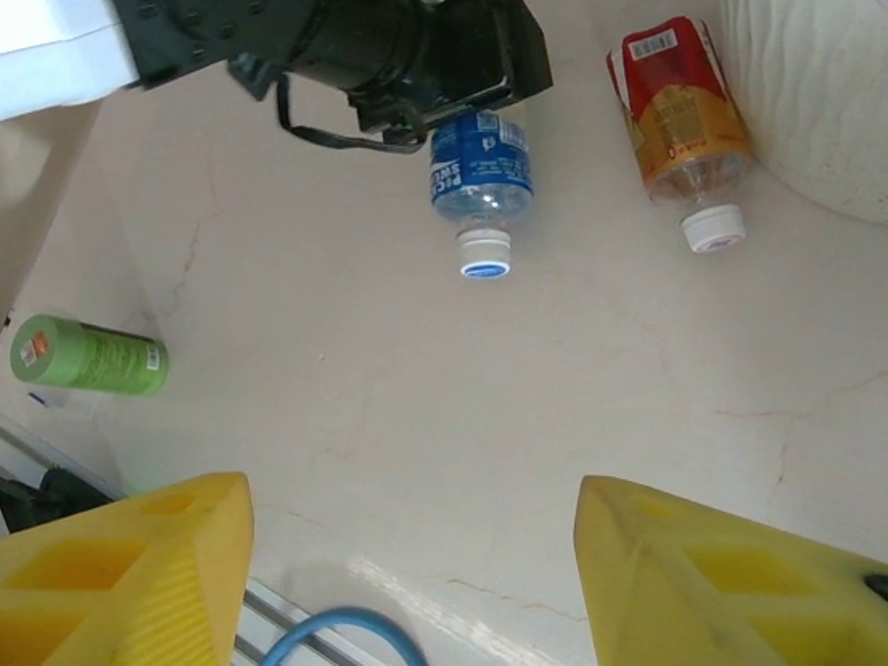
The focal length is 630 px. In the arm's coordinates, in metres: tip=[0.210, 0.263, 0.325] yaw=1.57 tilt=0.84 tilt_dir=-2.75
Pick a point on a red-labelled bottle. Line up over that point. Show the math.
Red-labelled bottle: pixel (678, 103)
Spot straight below the gripper: (622, 479)
Gap right in the picture: about 0.053 m
Gap up in the picture: about 0.200 m
Picture right, in the arm's axes = (cos(yaw), sin(yaw)) = (cos(1.57), sin(1.57)) = (0.001, 1.000)
Picture up, in the arm's axes = (-sin(yaw), cos(yaw)) = (-1.000, 0.001)
Move = gap right * picture right + gap up * picture up = 0.053 * (0.001, 1.000) + 0.200 * (-1.000, 0.001) = (-0.200, 0.053) m
Target = tip + move = (0.210, 0.263) + (-0.200, 0.053) = (0.010, 0.316) m
Distance to move = sqrt((-0.200)^2 + 0.053^2) = 0.207 m
Lined up before moving (within 0.02 m)? 0.207 >= 0.02, so no
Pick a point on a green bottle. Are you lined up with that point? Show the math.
Green bottle: pixel (90, 354)
Spot straight below the gripper: (622, 479)
Gap right in the picture: about -0.355 m
Gap up in the picture: about 0.084 m
Picture right, in the arm's axes = (cos(yaw), sin(yaw)) = (cos(1.57), sin(1.57)) = (0.001, 1.000)
Picture up, in the arm's axes = (-sin(yaw), cos(yaw)) = (-1.000, 0.001)
Move = gap right * picture right + gap up * picture up = -0.355 * (0.001, 1.000) + 0.084 * (-1.000, 0.001) = (-0.084, -0.355) m
Target = tip + move = (0.210, 0.263) + (-0.084, -0.355) = (0.126, -0.092) m
Distance to move = sqrt((-0.084)^2 + (-0.355)^2) = 0.365 m
Lined up (within 0.02 m)? 0.365 >= 0.02, so no
